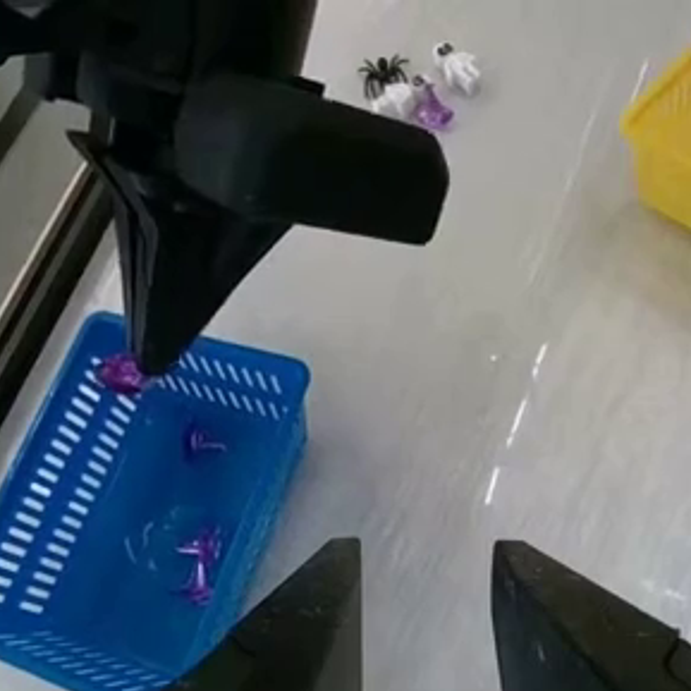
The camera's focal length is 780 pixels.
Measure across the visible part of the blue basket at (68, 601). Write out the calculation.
Real span ~ 15.1 cm
Edges: (59, 683), (208, 341)
Apparent span = sqrt((208 - 59)**2 + (683 - 341)**2) = 373 px
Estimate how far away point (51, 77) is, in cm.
23.3
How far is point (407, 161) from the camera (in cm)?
17.9
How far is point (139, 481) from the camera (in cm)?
37.7
